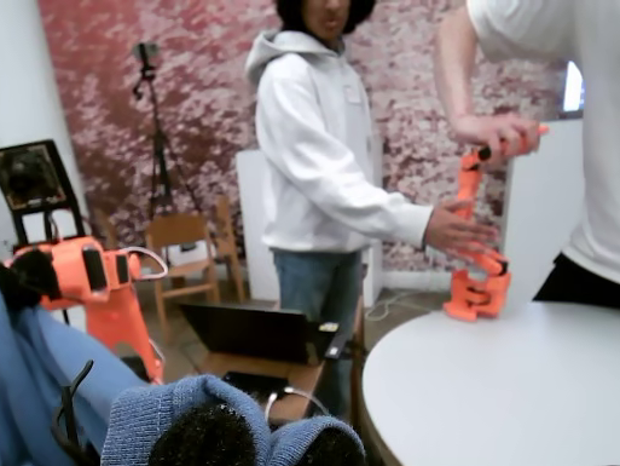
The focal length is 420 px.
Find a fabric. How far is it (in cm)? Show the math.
Pixel: (325, 206)
Opposite edges: (329, 49), (350, 250)
Size in pixels = sqrt((350 - 329)^2 + (250 - 49)^2) = 202 px
Actual size ≈ 40.9 cm
Depth = focal length * actual size / size in pixels = 420 * 40.9 / 202 = 85.0 cm
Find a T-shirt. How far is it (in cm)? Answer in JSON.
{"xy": [604, 35], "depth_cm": 56.5}
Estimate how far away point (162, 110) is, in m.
2.013
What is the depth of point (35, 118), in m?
1.669
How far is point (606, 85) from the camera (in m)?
0.597
